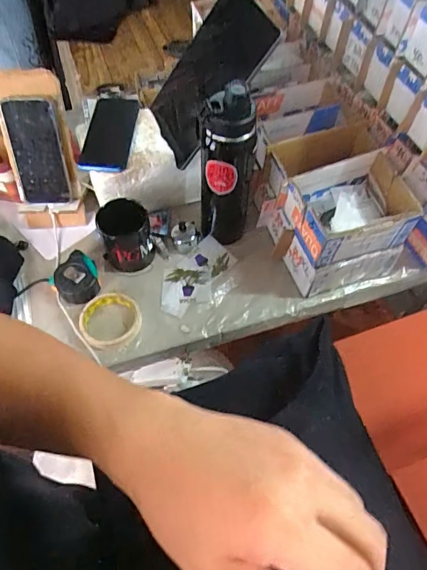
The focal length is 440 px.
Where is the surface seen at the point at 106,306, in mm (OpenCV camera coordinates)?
(-177, 36, 715)

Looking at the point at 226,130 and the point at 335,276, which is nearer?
the point at 226,130

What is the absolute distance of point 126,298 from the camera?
2.343 feet

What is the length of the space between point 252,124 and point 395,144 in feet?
0.914

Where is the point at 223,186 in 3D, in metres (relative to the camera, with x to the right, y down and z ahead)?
(0.014, -0.148, 0.657)

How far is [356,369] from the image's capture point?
511 mm

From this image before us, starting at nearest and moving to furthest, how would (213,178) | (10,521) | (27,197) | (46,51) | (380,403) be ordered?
(10,521) < (380,403) < (213,178) < (27,197) < (46,51)

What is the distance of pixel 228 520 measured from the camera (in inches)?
7.68

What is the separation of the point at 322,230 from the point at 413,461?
0.325 m

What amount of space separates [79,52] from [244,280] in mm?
872

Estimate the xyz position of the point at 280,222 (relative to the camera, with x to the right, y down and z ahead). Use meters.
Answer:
(0.118, -0.111, 0.770)

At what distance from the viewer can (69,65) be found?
1.187m

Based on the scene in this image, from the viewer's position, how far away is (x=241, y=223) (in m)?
0.792

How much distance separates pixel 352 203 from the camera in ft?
2.249

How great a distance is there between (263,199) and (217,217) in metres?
0.088

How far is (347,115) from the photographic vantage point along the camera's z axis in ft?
2.589

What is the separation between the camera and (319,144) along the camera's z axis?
28.26 inches

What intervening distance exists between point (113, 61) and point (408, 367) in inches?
45.19

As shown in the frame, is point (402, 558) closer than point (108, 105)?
Yes

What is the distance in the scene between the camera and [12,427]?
0.303 m

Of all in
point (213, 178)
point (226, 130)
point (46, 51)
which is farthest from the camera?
point (46, 51)

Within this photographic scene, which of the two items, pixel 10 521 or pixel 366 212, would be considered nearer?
pixel 10 521

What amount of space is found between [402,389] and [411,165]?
0.379 m
